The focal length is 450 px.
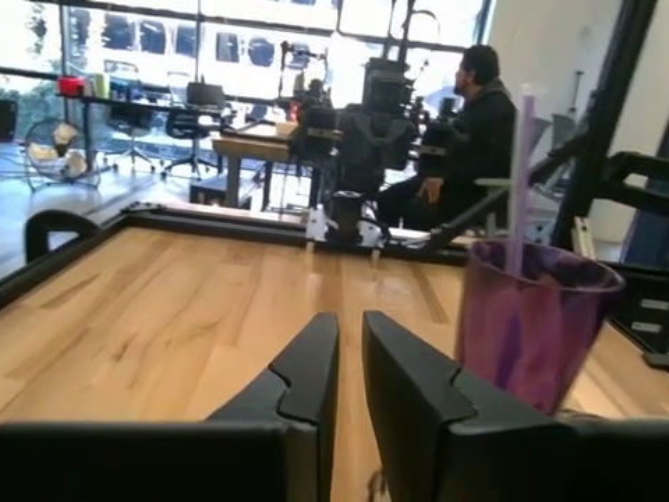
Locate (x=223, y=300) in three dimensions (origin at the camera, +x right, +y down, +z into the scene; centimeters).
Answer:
(-13.6, 6.1, 54.7)

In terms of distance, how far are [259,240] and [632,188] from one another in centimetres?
60.5

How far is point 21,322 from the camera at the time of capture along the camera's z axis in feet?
1.43

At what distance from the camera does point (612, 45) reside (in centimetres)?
67.9

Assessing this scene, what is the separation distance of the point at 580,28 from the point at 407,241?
171.58 inches

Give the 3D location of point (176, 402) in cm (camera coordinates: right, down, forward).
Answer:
(-13.0, 12.4, 36.2)

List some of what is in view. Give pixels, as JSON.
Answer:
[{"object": "seated person", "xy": [484, 128]}]

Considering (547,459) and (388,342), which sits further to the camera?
(388,342)

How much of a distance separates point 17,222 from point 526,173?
3.69 metres

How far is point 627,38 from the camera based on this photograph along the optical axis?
2.180 ft

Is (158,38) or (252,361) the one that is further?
(158,38)

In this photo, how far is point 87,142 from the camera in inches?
172.17

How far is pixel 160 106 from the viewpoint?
438.5 centimetres

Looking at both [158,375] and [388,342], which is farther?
[158,375]

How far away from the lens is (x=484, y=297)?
0.918ft

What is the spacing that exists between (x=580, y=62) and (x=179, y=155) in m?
3.95

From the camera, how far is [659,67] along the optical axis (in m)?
3.46

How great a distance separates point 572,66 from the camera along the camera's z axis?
4.19 meters
